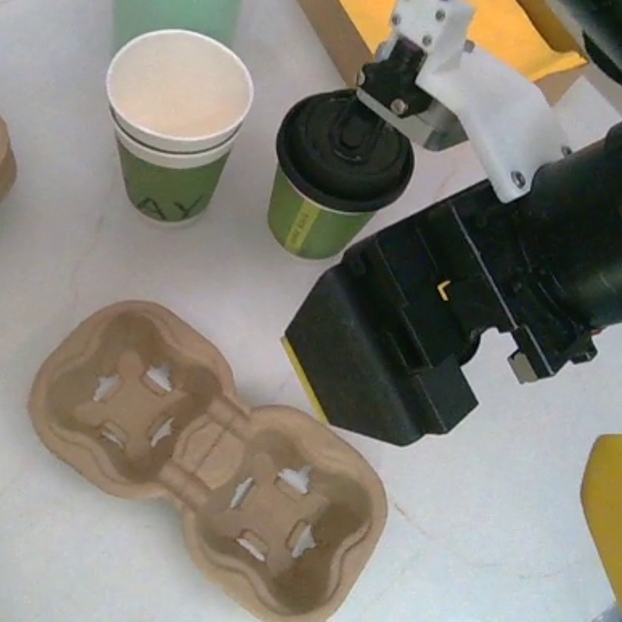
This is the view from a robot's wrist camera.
Coming at the open paper cup seen at (177,124) from the side opposite the gripper: is that from the right or left in the image?
left
If I put my fingers on the left side of the takeout coffee seen at (336,180), from the camera's view, are they between the takeout coffee seen at (336,180) and the open paper cup seen at (177,124)?
yes
